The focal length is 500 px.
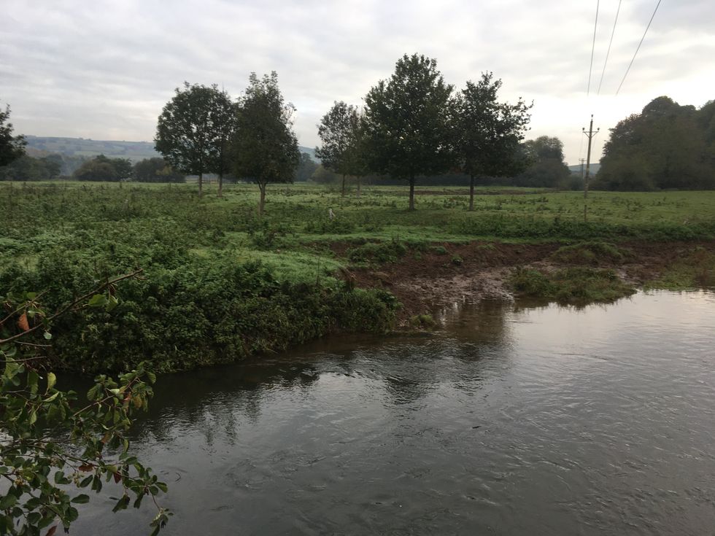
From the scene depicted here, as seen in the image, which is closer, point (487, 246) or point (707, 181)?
point (487, 246)

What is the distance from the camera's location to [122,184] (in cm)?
5812

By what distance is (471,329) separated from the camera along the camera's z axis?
14703mm

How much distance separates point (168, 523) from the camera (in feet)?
20.6

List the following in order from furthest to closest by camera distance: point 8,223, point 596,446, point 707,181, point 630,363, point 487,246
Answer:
1. point 707,181
2. point 487,246
3. point 8,223
4. point 630,363
5. point 596,446

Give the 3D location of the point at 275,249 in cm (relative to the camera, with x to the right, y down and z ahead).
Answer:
(-307, -71, 1869)

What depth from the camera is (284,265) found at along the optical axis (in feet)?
51.1

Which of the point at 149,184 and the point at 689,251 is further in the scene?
the point at 149,184

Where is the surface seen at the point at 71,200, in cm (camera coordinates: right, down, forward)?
(-1633, -384, 2858)

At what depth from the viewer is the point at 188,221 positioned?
22.9m

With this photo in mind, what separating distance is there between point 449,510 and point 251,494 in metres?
2.67

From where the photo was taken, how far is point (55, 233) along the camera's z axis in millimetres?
16234

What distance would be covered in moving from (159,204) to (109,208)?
541 cm

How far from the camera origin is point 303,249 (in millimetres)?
19359

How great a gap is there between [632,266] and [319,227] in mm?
14829

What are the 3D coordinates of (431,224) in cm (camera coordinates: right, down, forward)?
(411, -239, 2772)

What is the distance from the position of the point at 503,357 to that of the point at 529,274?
9.29 m

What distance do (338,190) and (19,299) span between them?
5947 centimetres

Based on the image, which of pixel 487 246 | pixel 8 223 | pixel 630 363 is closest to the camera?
pixel 630 363

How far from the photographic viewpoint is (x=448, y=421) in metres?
8.91

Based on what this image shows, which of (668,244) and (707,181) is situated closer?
(668,244)

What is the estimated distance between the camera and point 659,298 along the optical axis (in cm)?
1869

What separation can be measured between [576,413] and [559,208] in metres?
30.2
